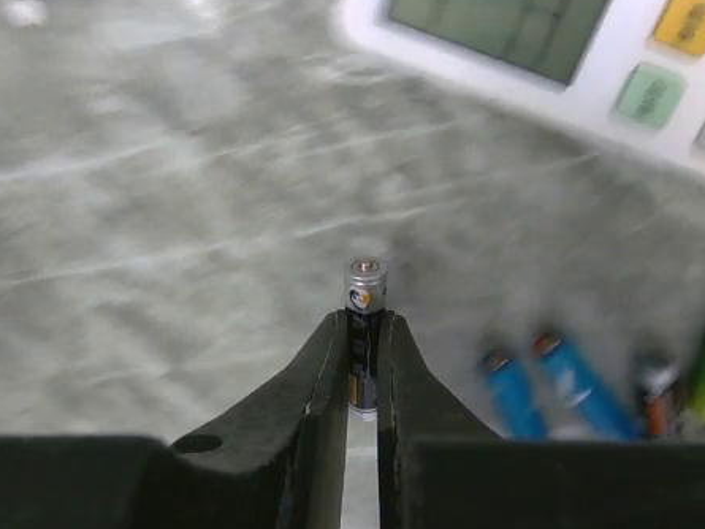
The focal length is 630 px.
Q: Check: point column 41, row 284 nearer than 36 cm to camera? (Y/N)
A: Y
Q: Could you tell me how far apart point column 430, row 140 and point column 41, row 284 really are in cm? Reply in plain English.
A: Around 11.5 cm.
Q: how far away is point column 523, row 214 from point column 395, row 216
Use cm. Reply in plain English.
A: It's about 3.1 cm.
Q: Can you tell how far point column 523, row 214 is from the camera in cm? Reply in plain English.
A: I'd estimate 14.7 cm.
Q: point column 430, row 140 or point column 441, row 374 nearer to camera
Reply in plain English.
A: Point column 430, row 140.
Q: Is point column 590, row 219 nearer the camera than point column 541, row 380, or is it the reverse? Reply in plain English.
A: The nearer one is point column 590, row 219.
